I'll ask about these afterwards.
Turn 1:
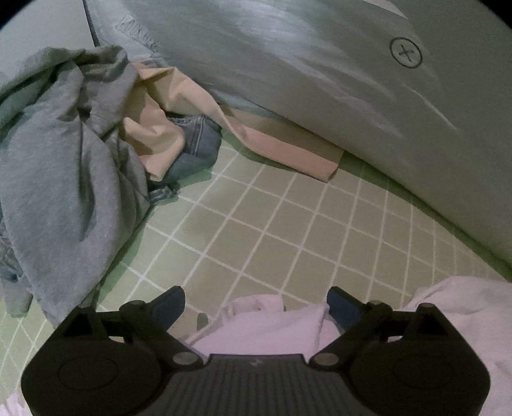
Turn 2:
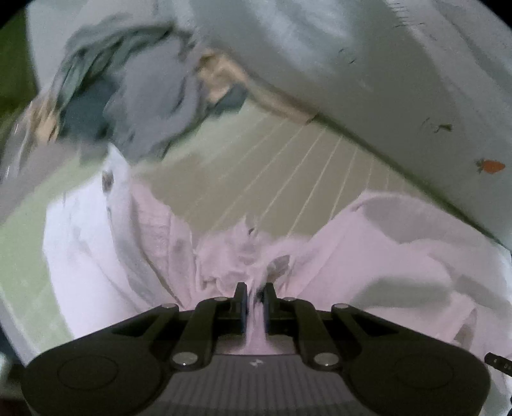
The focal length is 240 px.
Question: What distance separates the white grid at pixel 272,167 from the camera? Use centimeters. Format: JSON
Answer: {"value_cm": 37.8}

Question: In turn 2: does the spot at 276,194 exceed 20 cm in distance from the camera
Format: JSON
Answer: {"value": true}

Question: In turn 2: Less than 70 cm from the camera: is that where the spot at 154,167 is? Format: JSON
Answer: {"value": true}

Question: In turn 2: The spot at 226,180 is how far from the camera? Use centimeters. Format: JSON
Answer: {"value_cm": 34.1}

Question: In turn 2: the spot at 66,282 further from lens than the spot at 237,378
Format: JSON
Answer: {"value": true}

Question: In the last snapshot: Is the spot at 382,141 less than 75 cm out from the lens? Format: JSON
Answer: {"value": true}

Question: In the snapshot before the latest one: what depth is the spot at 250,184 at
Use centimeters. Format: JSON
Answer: {"value_cm": 26.0}

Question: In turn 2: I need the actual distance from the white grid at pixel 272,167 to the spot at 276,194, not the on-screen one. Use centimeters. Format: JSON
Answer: {"value_cm": 6.3}

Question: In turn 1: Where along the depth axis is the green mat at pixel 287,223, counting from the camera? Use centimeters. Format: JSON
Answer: {"value_cm": 23.3}

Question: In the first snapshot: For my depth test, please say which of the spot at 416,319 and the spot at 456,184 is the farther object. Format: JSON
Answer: {"value": "spot at 456,184"}

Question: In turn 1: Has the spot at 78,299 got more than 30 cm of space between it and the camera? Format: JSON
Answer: {"value": false}

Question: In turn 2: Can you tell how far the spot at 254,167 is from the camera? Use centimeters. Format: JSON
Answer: {"value_cm": 36.8}

